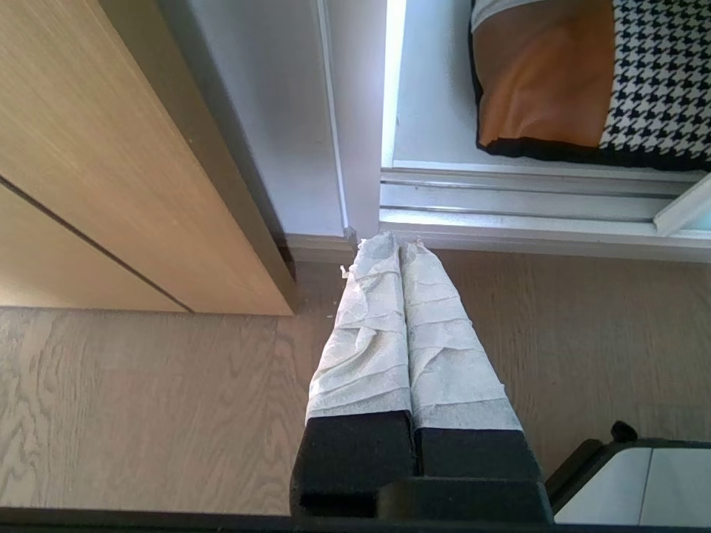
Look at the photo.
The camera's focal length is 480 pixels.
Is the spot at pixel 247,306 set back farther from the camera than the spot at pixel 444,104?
no
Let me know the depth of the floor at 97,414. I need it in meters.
0.667 meters
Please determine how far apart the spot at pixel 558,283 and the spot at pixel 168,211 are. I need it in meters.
0.588 meters
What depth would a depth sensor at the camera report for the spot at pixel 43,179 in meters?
0.333 meters
